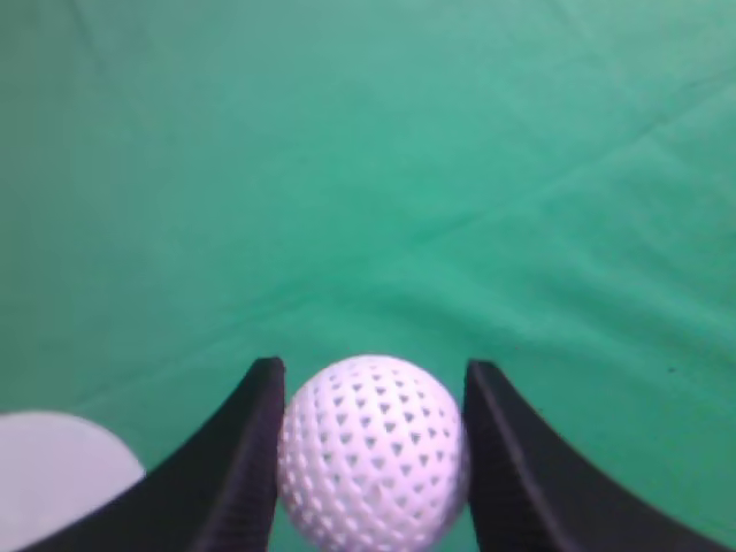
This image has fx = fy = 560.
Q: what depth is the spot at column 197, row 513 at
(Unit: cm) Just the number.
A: 6.7
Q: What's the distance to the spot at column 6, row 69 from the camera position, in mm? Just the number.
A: 297
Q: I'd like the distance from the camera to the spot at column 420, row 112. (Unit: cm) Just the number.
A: 28.2
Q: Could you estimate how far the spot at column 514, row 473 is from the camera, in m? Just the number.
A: 0.080
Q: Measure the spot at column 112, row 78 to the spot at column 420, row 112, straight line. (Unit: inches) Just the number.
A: 6.3
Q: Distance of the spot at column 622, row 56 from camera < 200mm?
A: No.
